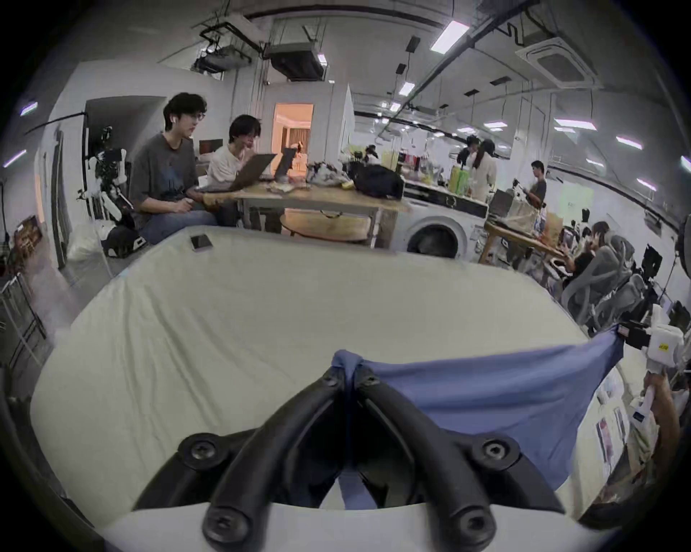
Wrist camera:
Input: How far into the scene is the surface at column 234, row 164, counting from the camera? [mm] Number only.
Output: 1105
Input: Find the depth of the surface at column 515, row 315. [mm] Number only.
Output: 574
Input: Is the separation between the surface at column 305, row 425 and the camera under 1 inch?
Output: No
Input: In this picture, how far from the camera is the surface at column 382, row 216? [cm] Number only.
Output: 120.0
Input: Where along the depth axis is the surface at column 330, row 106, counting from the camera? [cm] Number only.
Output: 427.7
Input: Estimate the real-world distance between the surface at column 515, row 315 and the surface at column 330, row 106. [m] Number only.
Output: 6.104
